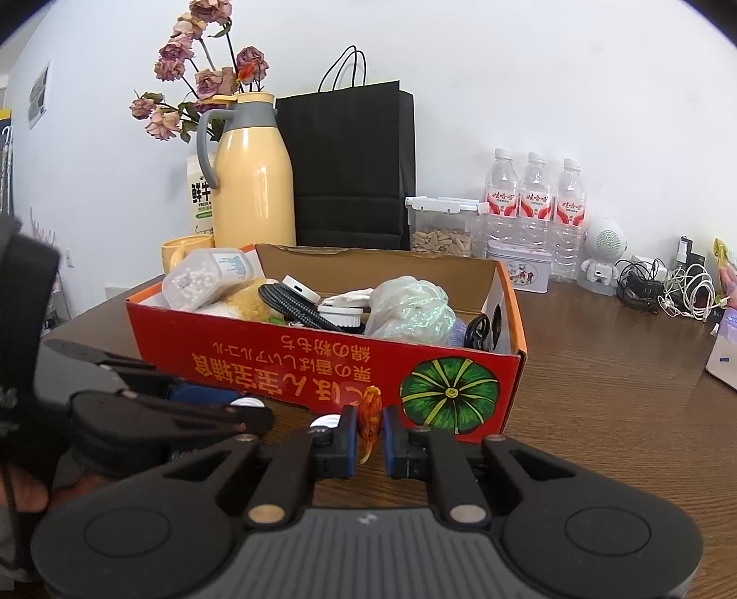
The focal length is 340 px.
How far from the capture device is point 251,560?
42 millimetres

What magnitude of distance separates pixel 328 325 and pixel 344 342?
0.075 meters

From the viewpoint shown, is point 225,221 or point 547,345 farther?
point 225,221

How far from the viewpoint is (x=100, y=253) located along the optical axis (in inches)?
40.66

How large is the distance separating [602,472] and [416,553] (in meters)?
0.203

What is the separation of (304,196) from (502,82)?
1.426 ft

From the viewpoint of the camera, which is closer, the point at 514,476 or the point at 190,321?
the point at 514,476

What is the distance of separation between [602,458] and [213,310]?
335 millimetres

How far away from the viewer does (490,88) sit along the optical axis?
19.05 inches

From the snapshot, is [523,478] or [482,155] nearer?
[523,478]

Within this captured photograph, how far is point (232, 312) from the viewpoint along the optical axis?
28.6 cm

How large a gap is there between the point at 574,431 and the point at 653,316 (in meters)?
0.385

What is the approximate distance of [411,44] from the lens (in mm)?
486

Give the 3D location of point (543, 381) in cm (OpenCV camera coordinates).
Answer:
(15.4, 4.4, 27.5)

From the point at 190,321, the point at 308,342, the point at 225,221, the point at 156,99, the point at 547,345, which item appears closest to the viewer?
the point at 308,342

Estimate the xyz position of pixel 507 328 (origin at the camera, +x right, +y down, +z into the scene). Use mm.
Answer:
(97, -3, 228)

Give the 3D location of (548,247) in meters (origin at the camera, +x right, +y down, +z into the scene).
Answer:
(0.312, -0.148, 0.527)

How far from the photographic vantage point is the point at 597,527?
0.145 feet

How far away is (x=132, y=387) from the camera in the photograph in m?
0.166

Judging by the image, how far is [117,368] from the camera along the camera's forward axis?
0.538 feet

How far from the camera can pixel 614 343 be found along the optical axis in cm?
33.8

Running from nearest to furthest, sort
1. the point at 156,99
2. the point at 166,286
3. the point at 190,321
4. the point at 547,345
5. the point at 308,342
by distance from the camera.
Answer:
the point at 308,342 < the point at 190,321 < the point at 166,286 < the point at 547,345 < the point at 156,99

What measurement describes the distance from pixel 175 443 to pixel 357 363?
0.115 m
